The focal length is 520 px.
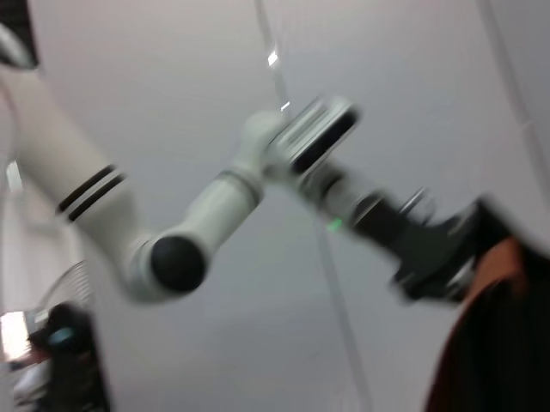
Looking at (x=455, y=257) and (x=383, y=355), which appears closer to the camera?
(x=455, y=257)

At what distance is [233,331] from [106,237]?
0.37 metres

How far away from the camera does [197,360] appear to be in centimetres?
85.4

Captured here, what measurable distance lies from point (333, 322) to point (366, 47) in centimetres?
49.9

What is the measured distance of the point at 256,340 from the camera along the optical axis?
868 mm

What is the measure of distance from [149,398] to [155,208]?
1.006ft

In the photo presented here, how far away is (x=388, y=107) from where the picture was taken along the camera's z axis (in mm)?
944

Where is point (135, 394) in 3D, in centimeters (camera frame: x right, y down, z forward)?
(-23.2, 29.9, 83.7)

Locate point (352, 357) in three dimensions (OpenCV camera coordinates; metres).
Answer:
(0.121, 0.254, 0.881)

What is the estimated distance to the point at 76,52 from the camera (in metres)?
0.89

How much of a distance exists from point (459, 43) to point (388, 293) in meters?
0.48

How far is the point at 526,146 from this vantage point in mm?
952

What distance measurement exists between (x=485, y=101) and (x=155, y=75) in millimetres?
594

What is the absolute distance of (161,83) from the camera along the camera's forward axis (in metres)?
0.90

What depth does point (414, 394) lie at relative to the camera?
88.2 cm

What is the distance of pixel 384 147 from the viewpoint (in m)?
0.93

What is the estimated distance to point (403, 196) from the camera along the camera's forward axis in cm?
92.4

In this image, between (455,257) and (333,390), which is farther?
(333,390)

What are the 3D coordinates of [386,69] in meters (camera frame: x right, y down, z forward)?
(0.193, -0.253, 0.954)

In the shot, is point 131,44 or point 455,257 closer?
point 455,257

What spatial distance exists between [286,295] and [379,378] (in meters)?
0.21
